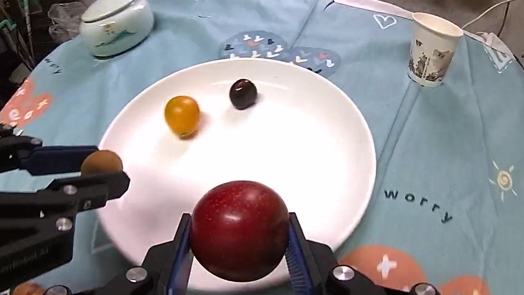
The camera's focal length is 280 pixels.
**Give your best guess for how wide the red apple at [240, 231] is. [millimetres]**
37

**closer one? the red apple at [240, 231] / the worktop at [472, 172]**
red apple

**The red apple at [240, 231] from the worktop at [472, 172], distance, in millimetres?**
265

